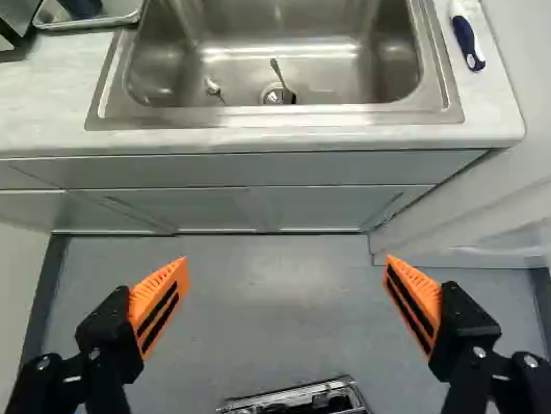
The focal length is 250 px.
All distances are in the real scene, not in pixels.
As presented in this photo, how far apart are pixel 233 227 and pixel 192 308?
16.21 inches

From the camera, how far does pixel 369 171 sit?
496 mm

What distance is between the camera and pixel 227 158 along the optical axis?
447 mm

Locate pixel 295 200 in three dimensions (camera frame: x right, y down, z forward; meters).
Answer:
(0.055, -0.018, 0.677)

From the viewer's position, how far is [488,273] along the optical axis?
3.564 ft

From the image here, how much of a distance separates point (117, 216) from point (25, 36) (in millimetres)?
546

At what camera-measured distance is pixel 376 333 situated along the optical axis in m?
1.043

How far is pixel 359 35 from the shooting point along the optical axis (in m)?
0.639

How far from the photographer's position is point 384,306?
3.508ft

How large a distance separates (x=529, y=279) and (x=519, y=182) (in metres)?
1.104

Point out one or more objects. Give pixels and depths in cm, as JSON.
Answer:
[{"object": "sink", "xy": [276, 115], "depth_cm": 40.2}, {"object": "brush", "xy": [466, 35], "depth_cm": 39.5}, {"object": "flat grey cabinets", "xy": [182, 171], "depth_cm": 50.1}, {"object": "thin metal utensil", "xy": [278, 71], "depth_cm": 68.2}]

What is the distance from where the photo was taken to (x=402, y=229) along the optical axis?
0.783m

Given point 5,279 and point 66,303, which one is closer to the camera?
point 5,279

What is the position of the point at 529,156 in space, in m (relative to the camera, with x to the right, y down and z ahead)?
(0.377, -0.075, 0.348)

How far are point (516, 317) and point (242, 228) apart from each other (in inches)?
49.28

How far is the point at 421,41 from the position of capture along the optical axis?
42.5 cm

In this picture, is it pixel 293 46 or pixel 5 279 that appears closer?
pixel 293 46
